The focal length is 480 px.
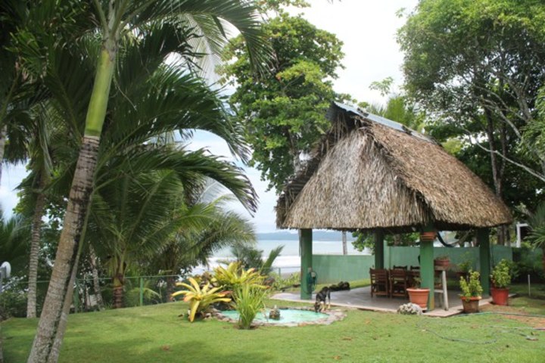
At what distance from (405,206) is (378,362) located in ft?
16.2

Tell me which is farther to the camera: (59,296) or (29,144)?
(29,144)

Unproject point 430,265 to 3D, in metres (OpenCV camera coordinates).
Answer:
(3.41, 1.81, 10.30)

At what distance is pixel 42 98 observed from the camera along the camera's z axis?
17.6 ft

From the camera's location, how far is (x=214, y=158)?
5461mm

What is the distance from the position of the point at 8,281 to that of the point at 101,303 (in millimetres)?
2216

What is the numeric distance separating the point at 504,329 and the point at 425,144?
279 inches

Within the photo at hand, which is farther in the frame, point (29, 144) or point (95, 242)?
point (95, 242)

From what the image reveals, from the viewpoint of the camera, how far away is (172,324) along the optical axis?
325 inches

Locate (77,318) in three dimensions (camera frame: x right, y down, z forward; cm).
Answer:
(-365, 256, 895)

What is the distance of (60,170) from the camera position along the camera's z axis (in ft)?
30.2

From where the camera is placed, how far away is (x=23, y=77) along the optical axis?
4922 millimetres

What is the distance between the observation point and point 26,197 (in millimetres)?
11336

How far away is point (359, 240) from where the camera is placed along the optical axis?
21.9 meters

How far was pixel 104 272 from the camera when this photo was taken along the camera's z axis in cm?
1427

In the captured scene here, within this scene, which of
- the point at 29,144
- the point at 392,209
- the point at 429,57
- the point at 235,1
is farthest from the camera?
the point at 429,57

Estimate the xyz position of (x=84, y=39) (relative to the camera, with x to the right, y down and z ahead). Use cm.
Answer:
(-200, -151, 509)

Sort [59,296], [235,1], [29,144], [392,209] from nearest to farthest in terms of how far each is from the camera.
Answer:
[59,296] < [235,1] < [29,144] < [392,209]

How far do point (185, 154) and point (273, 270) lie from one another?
1174cm

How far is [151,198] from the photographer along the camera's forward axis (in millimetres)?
10133

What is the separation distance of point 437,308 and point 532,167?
753 cm

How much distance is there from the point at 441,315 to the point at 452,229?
6.15 meters

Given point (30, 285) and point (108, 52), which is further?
point (30, 285)
